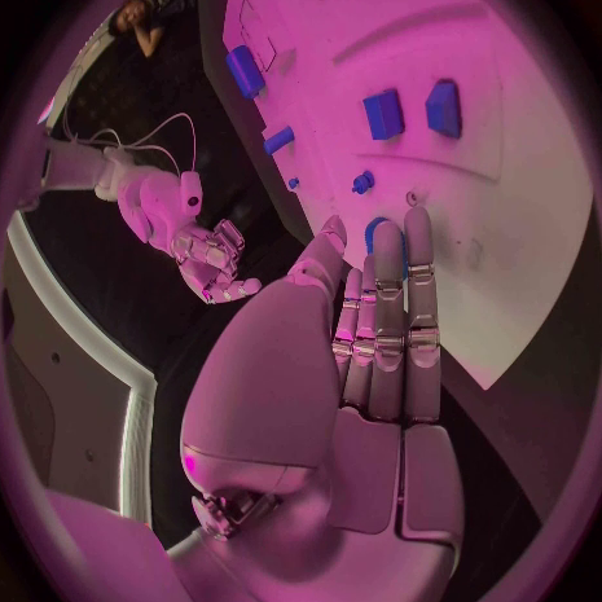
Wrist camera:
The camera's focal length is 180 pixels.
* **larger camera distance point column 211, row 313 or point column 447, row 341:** Point column 211, row 313
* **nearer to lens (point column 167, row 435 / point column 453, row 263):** Point column 453, row 263
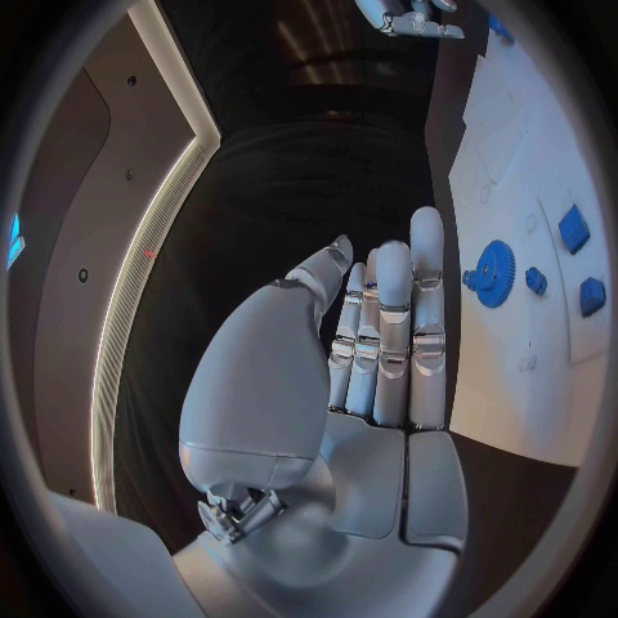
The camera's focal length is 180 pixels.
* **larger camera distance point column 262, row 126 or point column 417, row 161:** Point column 262, row 126
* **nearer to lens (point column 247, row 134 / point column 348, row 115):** Point column 348, row 115
